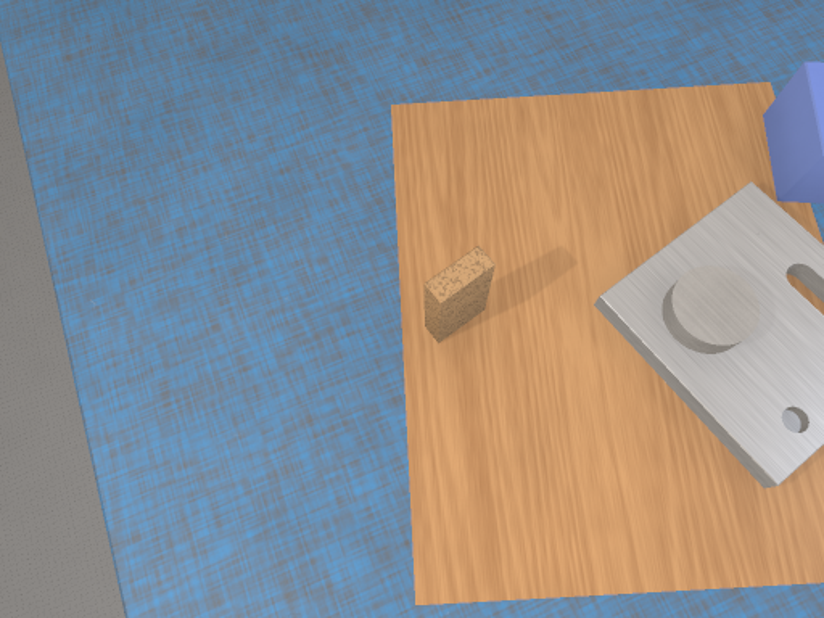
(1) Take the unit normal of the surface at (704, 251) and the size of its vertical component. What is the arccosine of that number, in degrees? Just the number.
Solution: 0
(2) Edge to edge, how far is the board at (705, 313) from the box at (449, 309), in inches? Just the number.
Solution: 2.2
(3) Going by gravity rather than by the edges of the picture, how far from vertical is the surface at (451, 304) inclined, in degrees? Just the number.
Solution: 1
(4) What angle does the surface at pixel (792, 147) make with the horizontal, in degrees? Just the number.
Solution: 90
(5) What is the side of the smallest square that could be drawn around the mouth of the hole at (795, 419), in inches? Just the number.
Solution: 0.5
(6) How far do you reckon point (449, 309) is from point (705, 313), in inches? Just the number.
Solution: 4.8
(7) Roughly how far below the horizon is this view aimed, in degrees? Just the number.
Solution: 69
